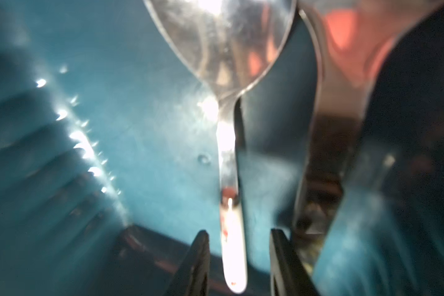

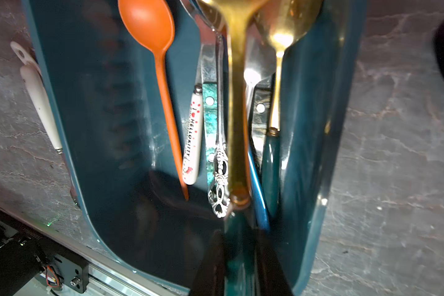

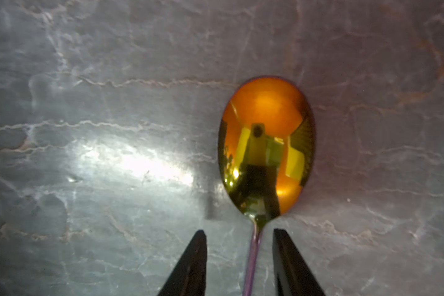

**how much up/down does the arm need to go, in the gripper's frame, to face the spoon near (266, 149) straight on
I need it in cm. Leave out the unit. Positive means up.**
4.4

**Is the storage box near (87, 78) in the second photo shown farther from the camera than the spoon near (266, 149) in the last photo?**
Yes.

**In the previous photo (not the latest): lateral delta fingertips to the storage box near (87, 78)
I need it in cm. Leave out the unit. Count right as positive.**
-10.5

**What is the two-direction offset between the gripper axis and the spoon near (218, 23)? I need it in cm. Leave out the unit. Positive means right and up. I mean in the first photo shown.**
(-0.6, 8.6)

